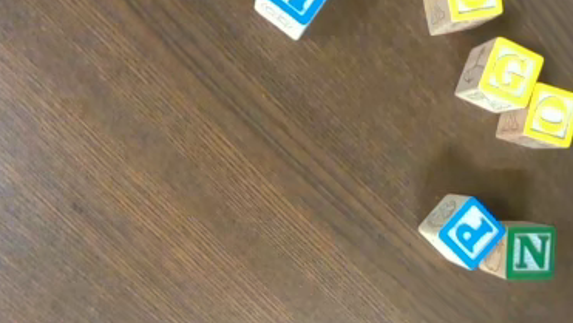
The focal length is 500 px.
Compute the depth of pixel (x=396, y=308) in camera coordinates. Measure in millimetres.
294 millimetres

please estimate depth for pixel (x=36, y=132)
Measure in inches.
10.8 inches

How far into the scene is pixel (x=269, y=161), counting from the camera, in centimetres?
28.7 centimetres

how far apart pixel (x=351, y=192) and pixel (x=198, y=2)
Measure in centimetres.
13.6 centimetres

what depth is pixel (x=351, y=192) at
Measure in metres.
0.292 metres

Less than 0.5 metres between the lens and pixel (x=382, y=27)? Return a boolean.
true

